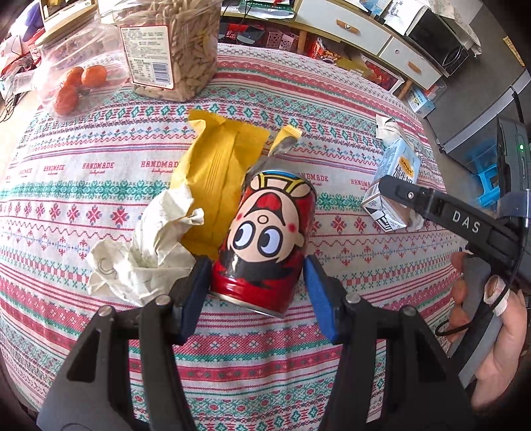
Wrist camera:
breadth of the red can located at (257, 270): 1.8 inches
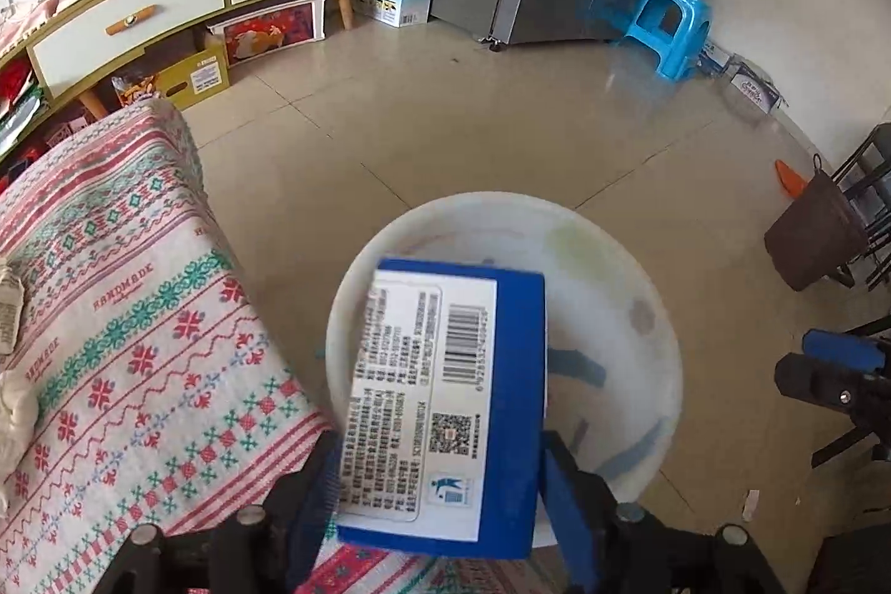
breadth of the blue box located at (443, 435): 2.1 inches
